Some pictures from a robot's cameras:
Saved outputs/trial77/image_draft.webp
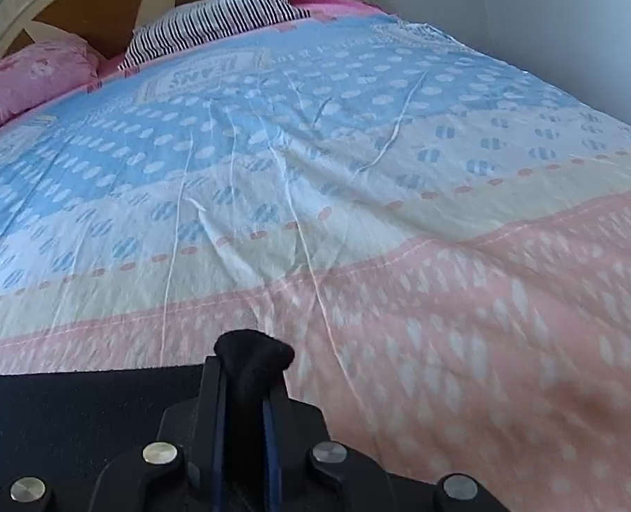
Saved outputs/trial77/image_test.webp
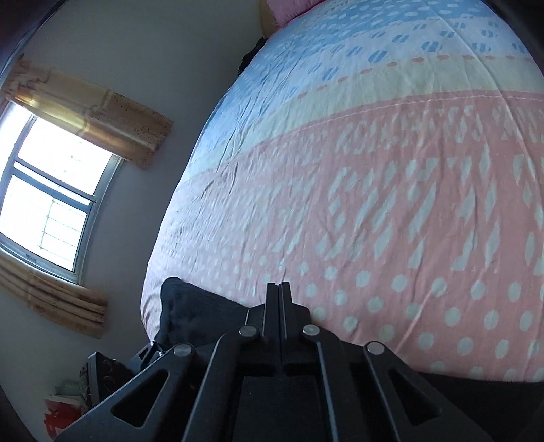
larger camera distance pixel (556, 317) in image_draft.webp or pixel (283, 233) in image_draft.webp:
Pixel (283, 233) in image_draft.webp.
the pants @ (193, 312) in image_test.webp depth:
20.6 cm.
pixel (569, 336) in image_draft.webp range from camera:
21.1 cm.
